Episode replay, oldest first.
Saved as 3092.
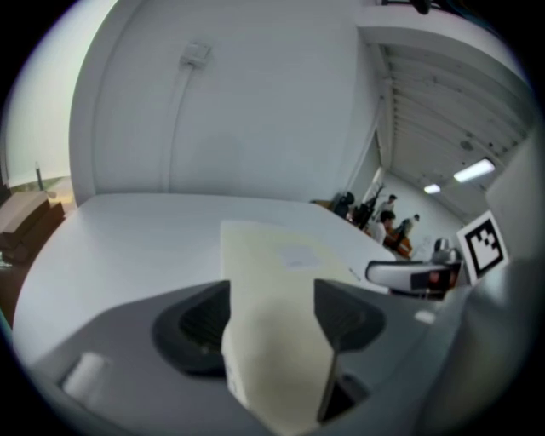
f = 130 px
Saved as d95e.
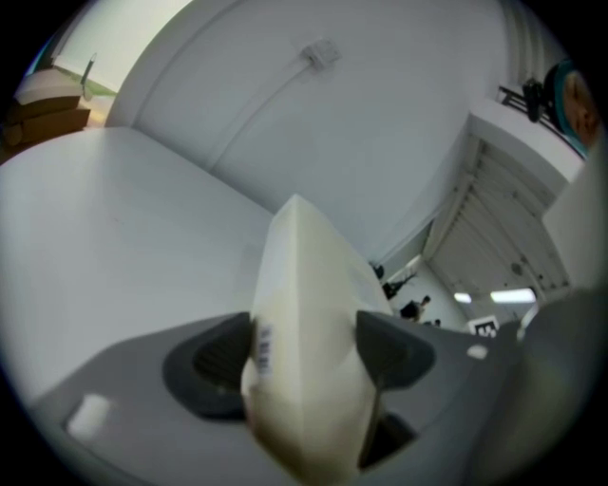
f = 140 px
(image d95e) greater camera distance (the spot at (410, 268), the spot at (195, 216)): spot at (410, 268)
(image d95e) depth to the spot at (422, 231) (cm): 236
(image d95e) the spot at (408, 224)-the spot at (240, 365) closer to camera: spot at (240, 365)
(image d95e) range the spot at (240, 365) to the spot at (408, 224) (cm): 168
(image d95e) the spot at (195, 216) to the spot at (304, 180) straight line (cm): 41
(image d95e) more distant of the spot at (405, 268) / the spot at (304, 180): spot at (405, 268)
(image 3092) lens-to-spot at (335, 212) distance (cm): 154
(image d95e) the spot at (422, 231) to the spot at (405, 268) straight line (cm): 184
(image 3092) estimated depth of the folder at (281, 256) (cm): 22
